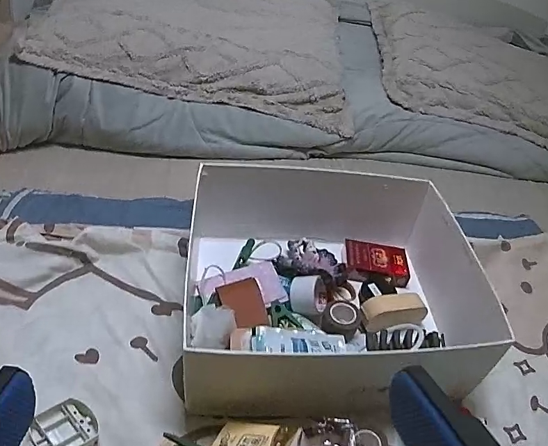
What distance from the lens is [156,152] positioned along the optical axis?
2.557 feet

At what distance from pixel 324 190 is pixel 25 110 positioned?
0.554m

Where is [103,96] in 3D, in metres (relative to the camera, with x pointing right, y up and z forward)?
(-0.308, 0.240, 0.722)

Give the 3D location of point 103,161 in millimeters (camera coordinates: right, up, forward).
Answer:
(-308, 115, 733)

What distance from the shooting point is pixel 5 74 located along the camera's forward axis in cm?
64.8

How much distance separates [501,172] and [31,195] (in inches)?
39.10

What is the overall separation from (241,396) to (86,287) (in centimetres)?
24.3

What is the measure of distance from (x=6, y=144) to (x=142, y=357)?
0.536 meters

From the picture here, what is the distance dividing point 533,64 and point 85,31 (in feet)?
3.863

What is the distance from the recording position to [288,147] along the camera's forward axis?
2.740 ft

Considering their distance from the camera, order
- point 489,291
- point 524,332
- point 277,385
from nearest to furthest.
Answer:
point 277,385, point 489,291, point 524,332

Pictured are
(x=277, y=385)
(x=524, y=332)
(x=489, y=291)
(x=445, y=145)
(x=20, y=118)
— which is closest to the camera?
(x=277, y=385)

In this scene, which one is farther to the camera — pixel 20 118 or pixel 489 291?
pixel 20 118

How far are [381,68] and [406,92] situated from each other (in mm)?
121

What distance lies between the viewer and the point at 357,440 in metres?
0.343

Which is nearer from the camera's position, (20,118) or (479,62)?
(20,118)

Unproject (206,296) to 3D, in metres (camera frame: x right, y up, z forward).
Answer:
(-0.075, -0.083, 0.475)

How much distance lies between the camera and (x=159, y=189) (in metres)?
0.687

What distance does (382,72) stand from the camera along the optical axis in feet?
3.205

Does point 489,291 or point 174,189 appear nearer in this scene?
point 489,291

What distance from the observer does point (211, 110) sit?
795 mm

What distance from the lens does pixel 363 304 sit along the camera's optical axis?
0.476 m

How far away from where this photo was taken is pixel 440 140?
2.960 ft
